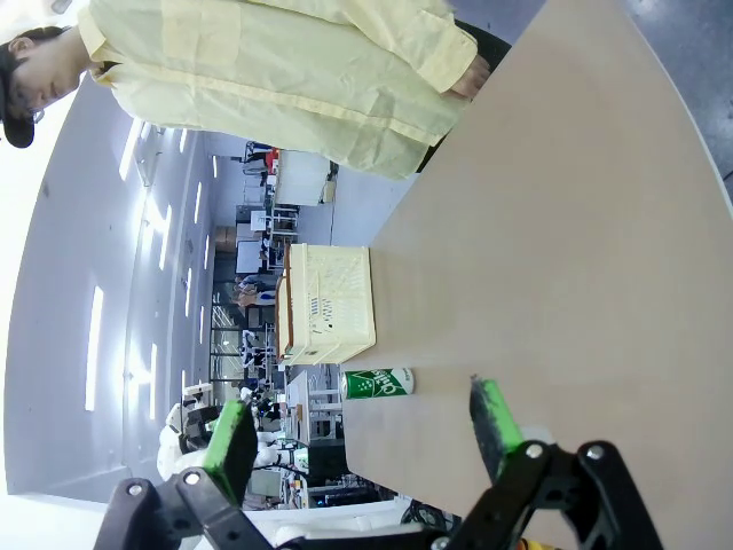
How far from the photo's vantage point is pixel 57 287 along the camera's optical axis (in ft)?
7.482

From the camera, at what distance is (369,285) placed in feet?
3.285

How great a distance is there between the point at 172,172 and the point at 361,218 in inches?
112.60

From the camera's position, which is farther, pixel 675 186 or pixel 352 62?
pixel 352 62

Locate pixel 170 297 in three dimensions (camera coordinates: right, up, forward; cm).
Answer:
(-240.0, -18.8, 461.8)

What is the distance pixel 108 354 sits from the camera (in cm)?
326.0

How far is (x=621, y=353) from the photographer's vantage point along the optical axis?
313 millimetres

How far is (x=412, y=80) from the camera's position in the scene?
60.9 centimetres

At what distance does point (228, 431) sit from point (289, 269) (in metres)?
0.855

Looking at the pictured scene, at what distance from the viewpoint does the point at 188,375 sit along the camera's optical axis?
15.967 feet

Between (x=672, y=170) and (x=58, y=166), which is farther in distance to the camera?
(x=58, y=166)

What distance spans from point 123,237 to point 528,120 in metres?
4.219

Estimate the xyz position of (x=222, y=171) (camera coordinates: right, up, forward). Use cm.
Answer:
(-185.1, 142.4, 493.2)

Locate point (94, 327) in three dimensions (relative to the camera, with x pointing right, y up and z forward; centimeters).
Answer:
(-228.4, -38.0, 290.3)

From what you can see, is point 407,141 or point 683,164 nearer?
point 683,164

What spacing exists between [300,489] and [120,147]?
3487mm

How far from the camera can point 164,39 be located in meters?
0.501

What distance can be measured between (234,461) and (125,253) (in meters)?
4.477

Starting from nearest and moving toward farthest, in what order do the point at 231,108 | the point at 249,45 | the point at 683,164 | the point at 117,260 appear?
the point at 683,164
the point at 249,45
the point at 231,108
the point at 117,260

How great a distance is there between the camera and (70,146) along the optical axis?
89.50 inches

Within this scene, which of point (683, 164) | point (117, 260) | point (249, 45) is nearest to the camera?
point (683, 164)

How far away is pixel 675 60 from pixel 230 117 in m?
1.203

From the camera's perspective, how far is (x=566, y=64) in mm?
366
